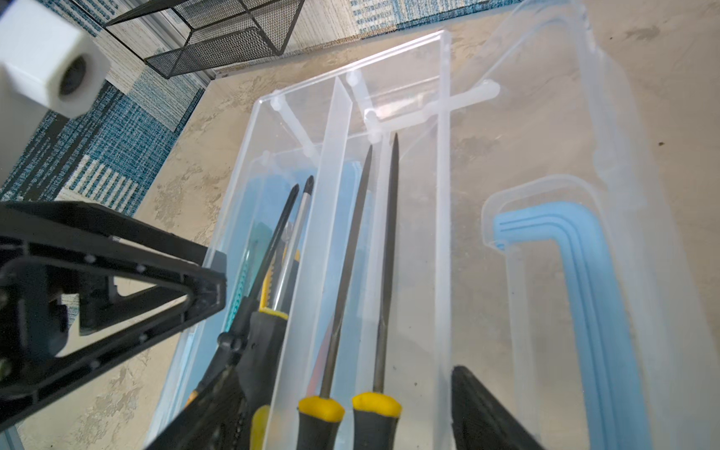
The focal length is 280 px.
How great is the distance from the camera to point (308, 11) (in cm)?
47.6

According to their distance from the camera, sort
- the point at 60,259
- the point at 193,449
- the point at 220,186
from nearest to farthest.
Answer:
the point at 193,449, the point at 60,259, the point at 220,186

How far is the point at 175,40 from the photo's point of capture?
0.605 m

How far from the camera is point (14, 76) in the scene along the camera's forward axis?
94 millimetres

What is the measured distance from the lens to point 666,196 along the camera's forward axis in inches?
8.46

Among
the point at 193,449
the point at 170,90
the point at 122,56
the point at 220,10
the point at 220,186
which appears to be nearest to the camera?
the point at 193,449

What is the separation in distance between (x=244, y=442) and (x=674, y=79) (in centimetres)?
38.3

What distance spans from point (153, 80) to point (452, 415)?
0.801m

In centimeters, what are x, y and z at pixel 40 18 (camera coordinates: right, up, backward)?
(-11.6, 7.0, -9.6)

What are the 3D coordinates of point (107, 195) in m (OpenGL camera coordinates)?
(-0.530, 0.057, -0.562)

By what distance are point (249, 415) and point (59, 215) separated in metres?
0.123

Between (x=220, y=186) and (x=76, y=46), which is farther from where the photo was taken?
(x=220, y=186)

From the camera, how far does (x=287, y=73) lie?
515mm

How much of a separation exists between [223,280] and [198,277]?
0.010 m

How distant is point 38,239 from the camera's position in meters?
0.083

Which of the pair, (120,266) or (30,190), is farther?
(30,190)

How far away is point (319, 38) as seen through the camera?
1.677 ft

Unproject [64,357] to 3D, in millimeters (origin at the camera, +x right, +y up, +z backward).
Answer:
(-104, -44, -94)

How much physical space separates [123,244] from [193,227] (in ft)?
1.280

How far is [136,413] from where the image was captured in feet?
1.105

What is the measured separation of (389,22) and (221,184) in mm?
362

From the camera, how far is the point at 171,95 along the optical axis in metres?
0.646

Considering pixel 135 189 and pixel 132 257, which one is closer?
pixel 132 257
